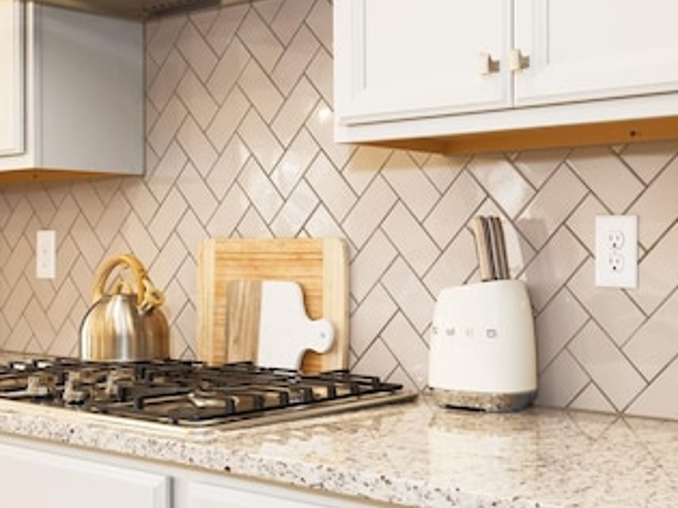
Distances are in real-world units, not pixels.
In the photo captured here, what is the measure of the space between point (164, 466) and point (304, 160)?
35.8 inches

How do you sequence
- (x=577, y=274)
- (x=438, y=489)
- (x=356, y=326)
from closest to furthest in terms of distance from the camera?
1. (x=438, y=489)
2. (x=577, y=274)
3. (x=356, y=326)

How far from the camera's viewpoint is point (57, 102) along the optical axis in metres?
2.71

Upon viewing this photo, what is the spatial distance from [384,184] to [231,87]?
1.80 feet

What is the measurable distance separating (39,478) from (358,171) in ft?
2.91

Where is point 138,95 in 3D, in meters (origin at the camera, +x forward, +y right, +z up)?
(2.86, -0.52, 0.41)

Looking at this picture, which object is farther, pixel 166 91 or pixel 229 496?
pixel 166 91

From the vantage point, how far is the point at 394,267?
7.37ft

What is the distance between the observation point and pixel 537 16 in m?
1.63

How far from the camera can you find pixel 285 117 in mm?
2470

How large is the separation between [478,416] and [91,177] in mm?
1525

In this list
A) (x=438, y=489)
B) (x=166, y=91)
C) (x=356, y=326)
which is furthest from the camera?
(x=166, y=91)

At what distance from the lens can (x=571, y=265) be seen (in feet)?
6.41

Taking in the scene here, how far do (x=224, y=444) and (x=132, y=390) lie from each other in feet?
1.64

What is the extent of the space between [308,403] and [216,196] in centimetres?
87

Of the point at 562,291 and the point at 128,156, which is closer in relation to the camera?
the point at 562,291

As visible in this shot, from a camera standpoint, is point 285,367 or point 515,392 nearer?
point 515,392

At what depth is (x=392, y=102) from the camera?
1.82 metres

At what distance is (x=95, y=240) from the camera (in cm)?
299

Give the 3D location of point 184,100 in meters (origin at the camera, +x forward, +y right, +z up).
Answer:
(2.74, -0.38, 0.38)

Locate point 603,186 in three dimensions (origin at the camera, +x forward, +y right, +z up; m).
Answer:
(1.91, 0.47, 0.12)

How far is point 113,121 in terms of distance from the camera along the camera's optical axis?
9.19ft

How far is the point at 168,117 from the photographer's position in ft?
9.14
